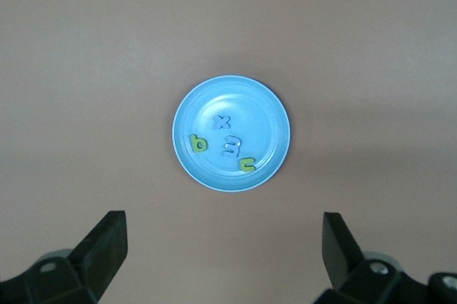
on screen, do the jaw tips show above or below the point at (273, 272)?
above

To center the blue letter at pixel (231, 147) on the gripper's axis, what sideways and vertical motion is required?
left 14 mm and down 49 mm

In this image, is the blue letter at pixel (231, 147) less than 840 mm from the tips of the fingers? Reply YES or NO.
YES

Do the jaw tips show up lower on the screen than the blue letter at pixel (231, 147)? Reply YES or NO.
YES

